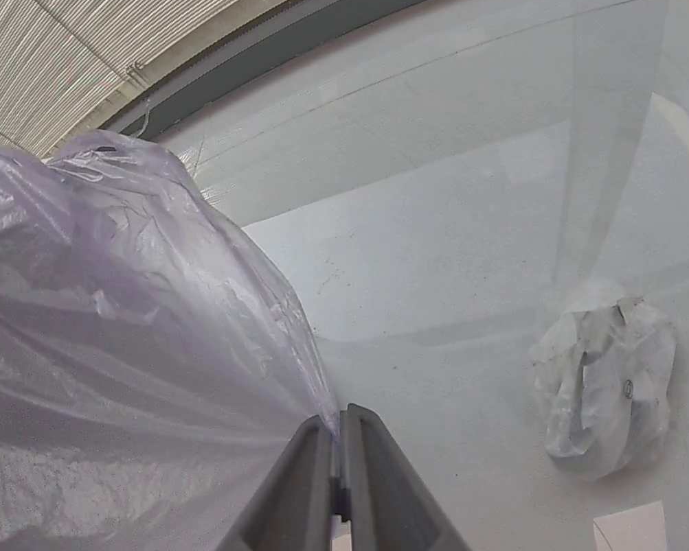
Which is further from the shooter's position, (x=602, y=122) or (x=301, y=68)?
(x=301, y=68)

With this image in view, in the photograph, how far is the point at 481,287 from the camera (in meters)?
0.23

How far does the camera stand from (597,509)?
0.519ft

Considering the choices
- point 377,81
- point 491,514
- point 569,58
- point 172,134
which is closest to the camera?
point 491,514

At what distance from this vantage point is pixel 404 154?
30.1 cm

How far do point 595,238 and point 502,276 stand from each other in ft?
0.23

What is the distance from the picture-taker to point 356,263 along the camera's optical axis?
287 mm

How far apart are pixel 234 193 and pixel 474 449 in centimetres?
34.6

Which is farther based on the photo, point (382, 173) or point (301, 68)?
point (301, 68)

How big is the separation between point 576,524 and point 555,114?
29.0cm

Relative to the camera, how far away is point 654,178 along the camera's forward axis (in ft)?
0.64

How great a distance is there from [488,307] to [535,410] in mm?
72

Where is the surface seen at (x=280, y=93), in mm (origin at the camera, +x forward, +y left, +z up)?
(431, 86, 240)

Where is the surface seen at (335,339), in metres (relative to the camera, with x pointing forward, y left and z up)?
(0.273, 0.007, -0.049)

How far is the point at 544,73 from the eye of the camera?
26.1cm

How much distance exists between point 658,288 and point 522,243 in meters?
0.10

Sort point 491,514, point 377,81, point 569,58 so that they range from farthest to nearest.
point 377,81
point 569,58
point 491,514

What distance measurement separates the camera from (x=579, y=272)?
20.6 cm

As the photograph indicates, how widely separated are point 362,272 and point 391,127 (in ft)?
0.48

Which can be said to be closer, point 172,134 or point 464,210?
point 464,210

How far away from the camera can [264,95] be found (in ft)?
1.47

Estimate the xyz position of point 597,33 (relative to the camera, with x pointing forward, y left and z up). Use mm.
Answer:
(245, -243, 222)

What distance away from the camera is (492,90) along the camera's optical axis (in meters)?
0.28
